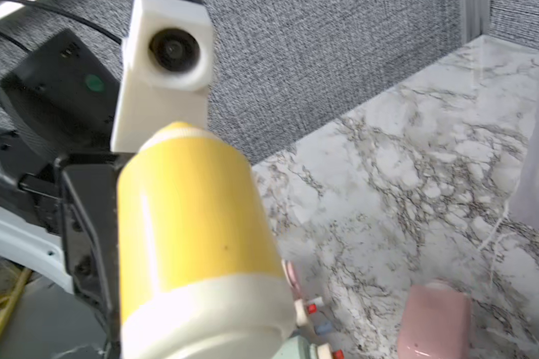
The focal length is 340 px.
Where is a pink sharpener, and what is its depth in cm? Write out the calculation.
Pixel: (437, 317)
Edges: (400, 329), (467, 335)
Apparent size = sqrt((467 - 400)^2 + (335 - 329)^2) = 67 px
Real size: about 5.4 cm
Distance from the camera = focal length * real size / apparent size = 340 * 5.4 / 67 = 27.4 cm
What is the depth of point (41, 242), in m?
0.342
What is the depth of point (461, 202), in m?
0.464
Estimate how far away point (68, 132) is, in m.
0.206
